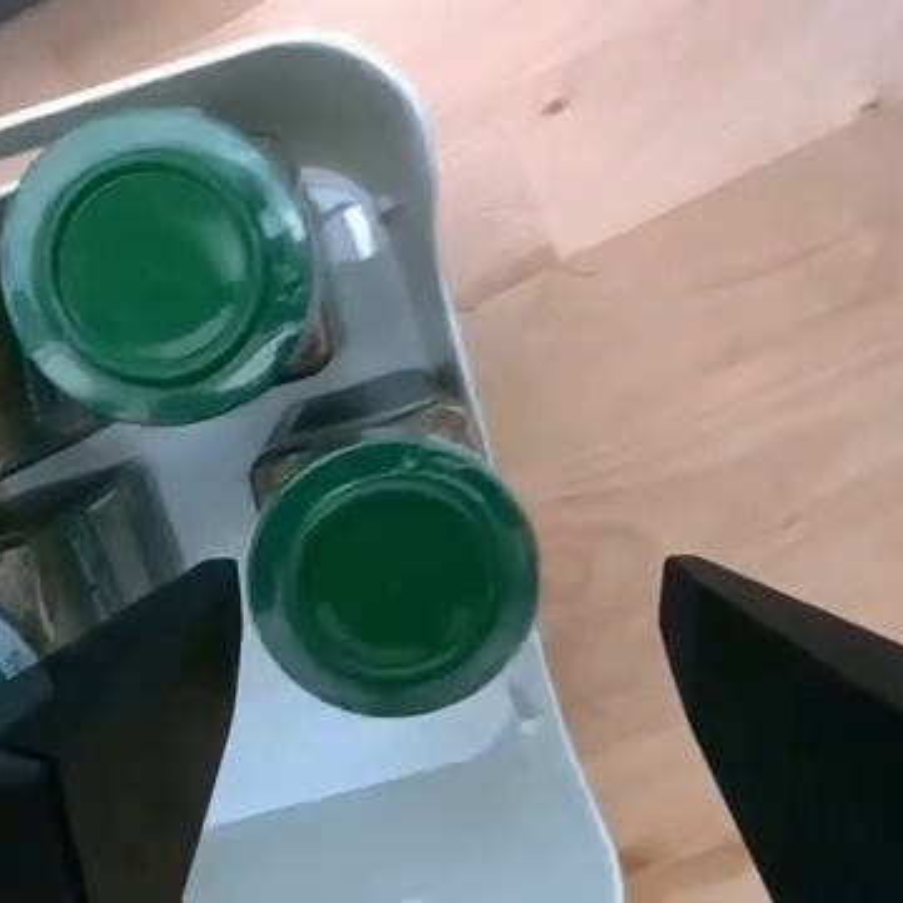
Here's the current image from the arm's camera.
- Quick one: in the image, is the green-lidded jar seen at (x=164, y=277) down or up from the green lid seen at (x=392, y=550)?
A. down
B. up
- B. up
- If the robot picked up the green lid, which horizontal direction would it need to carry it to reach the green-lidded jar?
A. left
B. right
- A. left
